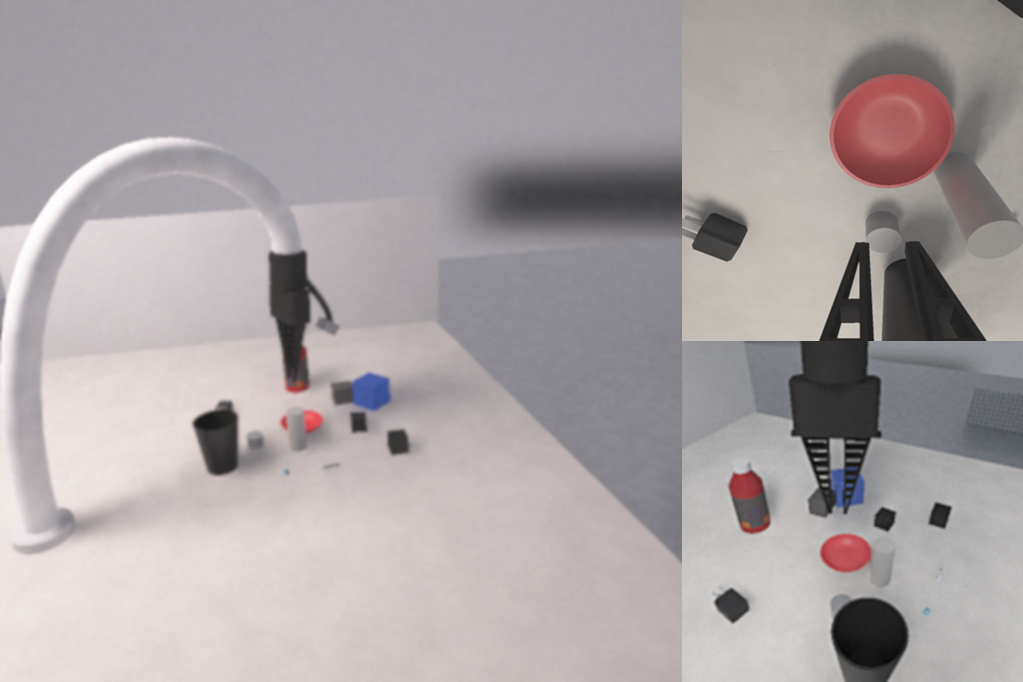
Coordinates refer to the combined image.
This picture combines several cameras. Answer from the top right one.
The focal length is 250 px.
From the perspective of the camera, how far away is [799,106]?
0.618 feet

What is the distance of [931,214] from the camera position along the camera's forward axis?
0.806 ft

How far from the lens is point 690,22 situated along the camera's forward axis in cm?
16.0

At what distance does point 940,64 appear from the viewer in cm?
17.1

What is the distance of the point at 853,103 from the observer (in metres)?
0.175

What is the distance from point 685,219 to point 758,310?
181mm

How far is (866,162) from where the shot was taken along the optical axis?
20.5 cm

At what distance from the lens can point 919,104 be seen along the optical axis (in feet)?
0.594

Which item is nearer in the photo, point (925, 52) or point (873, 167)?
point (925, 52)

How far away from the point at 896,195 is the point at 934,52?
0.121 metres

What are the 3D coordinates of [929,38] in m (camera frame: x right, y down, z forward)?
(0.049, -0.084, 0.163)

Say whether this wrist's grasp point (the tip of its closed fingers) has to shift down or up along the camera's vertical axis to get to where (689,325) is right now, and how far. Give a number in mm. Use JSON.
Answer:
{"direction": "down", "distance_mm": 191}

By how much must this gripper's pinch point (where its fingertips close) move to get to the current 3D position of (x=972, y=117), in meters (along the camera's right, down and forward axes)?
(0.076, -0.072, 0.082)

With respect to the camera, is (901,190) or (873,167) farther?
(901,190)

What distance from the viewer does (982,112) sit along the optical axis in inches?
7.46

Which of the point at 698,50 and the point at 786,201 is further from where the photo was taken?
the point at 786,201

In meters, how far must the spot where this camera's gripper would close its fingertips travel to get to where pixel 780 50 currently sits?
0.141

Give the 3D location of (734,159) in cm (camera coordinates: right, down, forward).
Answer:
(-9.9, -0.9, 21.4)

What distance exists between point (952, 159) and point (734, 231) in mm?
206

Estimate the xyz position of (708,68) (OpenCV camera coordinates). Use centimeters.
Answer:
(-9.9, -7.0, 17.4)

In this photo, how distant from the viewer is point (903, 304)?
0.235 m

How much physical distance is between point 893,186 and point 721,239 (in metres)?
0.161

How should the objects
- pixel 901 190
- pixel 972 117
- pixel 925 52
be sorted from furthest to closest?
pixel 901 190 → pixel 972 117 → pixel 925 52

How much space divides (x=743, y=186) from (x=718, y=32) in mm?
124

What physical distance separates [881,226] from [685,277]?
252 millimetres

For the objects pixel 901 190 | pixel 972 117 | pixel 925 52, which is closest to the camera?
pixel 925 52

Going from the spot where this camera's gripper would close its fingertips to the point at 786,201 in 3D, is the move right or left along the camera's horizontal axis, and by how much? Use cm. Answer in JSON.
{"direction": "left", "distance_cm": 7.6}
